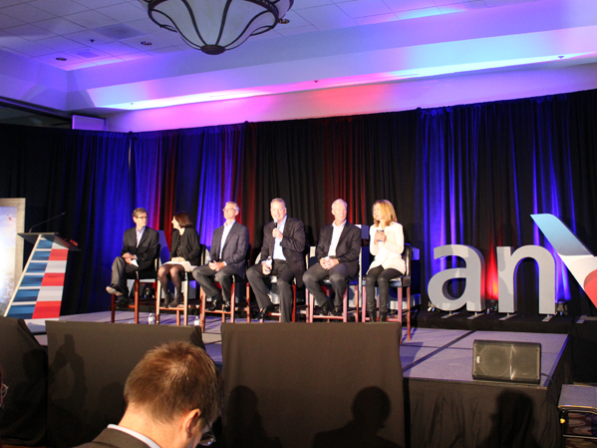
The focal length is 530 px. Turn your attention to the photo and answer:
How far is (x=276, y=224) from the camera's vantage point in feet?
17.7

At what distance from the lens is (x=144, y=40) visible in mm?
6277

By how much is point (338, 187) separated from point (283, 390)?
13.5ft

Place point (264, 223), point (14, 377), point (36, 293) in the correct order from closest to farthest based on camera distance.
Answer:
point (14, 377)
point (36, 293)
point (264, 223)

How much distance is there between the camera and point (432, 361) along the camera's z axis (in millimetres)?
3310

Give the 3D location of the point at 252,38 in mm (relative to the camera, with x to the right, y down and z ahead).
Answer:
(-539, -2185, 6253)

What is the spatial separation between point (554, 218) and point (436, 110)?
172 centimetres

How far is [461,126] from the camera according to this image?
5.80 metres

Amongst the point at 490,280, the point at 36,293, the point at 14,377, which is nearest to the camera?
the point at 14,377

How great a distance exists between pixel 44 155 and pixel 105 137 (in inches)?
32.3

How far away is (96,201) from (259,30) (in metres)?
3.80

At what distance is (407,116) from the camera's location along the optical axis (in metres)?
6.01

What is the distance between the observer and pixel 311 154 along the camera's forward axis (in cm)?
647

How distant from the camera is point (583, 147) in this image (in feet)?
17.2

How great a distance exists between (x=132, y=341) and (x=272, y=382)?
71cm

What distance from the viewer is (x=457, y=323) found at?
5.00 m

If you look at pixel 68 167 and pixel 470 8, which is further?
pixel 68 167

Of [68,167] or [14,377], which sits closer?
[14,377]

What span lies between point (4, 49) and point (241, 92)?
9.71 feet

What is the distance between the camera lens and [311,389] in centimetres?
237

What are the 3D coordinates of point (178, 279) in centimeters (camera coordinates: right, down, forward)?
(-121, 57, 540)

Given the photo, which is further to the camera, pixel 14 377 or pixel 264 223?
pixel 264 223

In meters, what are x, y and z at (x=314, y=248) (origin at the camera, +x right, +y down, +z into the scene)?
(0.18, 0.27, 5.84)
